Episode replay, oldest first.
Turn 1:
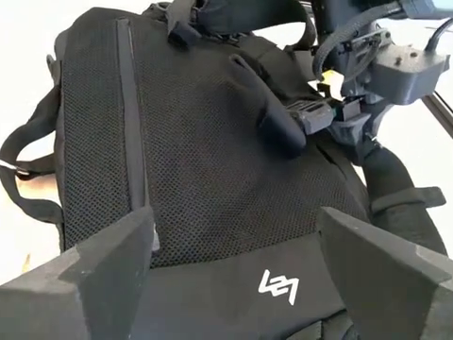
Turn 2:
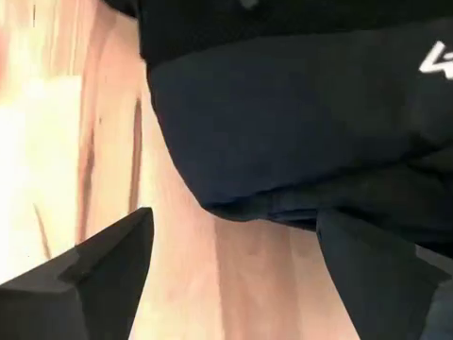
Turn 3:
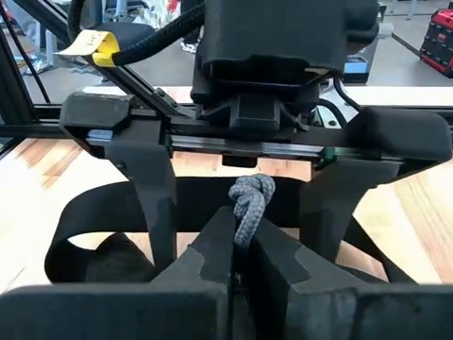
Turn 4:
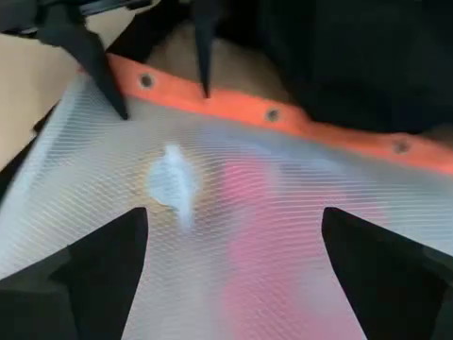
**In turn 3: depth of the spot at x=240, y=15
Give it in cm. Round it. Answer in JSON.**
{"answer_cm": 11}

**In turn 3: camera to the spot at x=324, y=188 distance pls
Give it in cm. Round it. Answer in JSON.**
{"answer_cm": 15}

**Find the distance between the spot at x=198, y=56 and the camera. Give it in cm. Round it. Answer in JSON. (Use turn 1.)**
{"answer_cm": 31}

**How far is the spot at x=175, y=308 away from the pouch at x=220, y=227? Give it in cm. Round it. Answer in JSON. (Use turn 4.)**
{"answer_cm": 6}

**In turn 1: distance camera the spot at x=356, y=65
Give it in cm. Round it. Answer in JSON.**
{"answer_cm": 25}

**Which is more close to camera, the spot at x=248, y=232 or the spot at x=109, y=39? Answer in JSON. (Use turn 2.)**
{"answer": "spot at x=248, y=232"}

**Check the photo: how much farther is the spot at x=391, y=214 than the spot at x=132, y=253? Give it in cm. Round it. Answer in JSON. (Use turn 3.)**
{"answer_cm": 5}

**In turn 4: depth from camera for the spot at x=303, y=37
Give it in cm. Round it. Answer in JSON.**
{"answer_cm": 25}

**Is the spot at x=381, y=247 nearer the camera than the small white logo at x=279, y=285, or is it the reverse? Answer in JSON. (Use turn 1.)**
{"answer": "spot at x=381, y=247"}

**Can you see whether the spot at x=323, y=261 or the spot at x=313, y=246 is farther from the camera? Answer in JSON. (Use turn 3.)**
{"answer": "spot at x=313, y=246"}

